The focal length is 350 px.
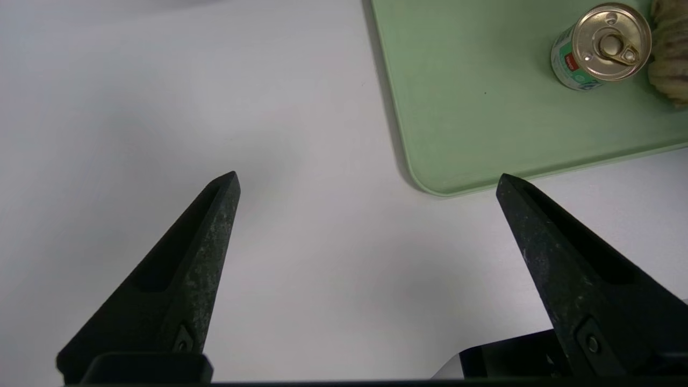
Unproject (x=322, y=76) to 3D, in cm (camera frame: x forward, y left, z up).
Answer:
(32.3, 1.9, 11.2)

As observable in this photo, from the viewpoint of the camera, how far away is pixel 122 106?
0.321m

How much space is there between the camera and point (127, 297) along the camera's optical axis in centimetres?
7.2

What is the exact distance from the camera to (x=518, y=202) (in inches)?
4.47

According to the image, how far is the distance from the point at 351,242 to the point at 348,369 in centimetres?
11.7

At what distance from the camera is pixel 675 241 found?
0.322 meters

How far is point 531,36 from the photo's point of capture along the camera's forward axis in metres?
0.324

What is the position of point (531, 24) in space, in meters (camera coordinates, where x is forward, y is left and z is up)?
(0.324, -0.177, 0.161)

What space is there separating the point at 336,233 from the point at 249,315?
0.361ft

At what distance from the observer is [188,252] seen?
0.085m

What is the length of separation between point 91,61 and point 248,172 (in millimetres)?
182

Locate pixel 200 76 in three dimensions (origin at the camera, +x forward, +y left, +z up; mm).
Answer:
(323, 134, 112)

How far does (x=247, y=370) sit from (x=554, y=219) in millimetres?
305

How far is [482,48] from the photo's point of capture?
32.3 centimetres

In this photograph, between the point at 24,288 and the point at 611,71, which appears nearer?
the point at 611,71

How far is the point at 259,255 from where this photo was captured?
0.319 metres

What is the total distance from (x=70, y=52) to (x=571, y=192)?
19.22 inches

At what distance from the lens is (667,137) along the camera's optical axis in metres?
0.323

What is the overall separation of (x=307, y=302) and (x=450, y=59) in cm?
26.2
